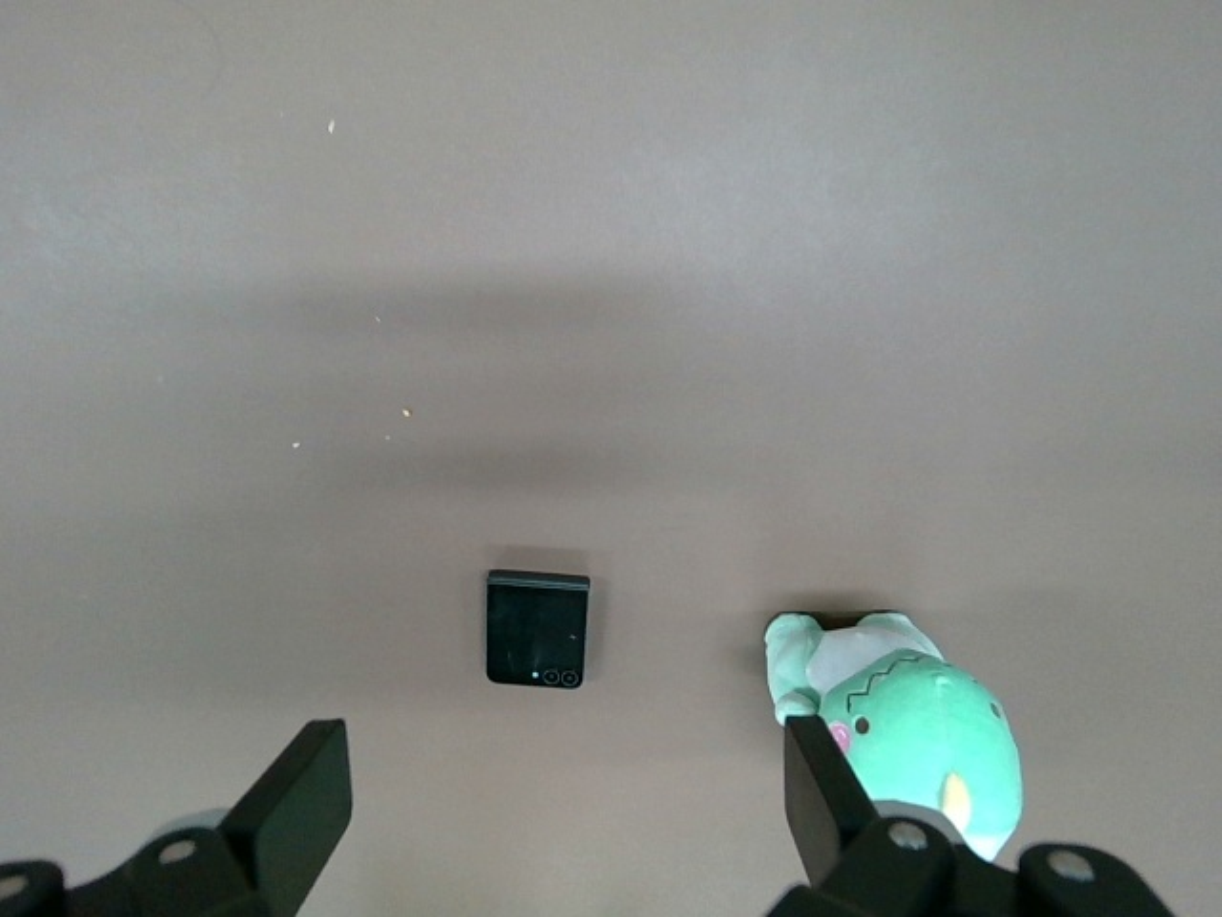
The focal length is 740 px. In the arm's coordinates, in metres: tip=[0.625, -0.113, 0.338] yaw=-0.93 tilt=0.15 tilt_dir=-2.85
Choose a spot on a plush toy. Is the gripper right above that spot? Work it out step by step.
Plush toy: at (919, 726)
Spot straight below the gripper: (619, 422)
Offset right in the image: about 0.153 m
Offset up in the image: about -0.121 m
Image right, in the arm's axes = (cos(yaw), sin(yaw)) = (cos(-0.93), sin(-0.93)) = (0.598, -0.802)
Image up, in the arm's axes = (-sin(yaw), cos(yaw)) = (0.802, 0.598)
Move = offset right * image right + offset up * image up = 0.153 * (0.598, -0.802) + (-0.121) * (0.802, 0.598) = (-0.006, -0.195) m
Goal = tip + move = (0.625, -0.113) + (-0.006, -0.195) = (0.619, -0.308) m
Length of the move = sqrt((-0.006)^2 + (-0.195)^2) = 0.195 m
Lined up (within 0.02 m)? 0.195 >= 0.02, so no
